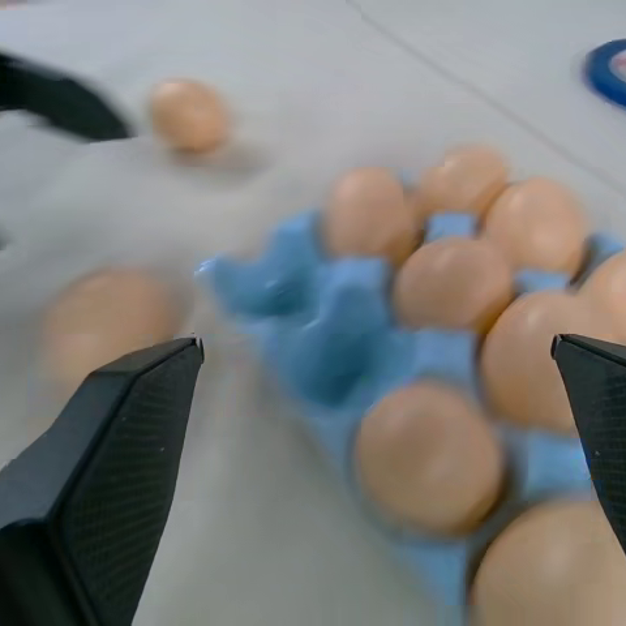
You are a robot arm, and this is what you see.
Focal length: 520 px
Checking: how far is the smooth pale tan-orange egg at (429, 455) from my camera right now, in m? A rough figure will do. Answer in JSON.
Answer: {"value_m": 0.13}
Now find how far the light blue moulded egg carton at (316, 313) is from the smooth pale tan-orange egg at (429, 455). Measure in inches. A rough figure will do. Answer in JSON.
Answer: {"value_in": 3}
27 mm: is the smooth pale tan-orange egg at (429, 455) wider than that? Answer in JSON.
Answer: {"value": true}
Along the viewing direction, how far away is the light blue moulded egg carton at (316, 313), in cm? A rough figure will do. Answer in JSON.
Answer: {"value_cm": 20}
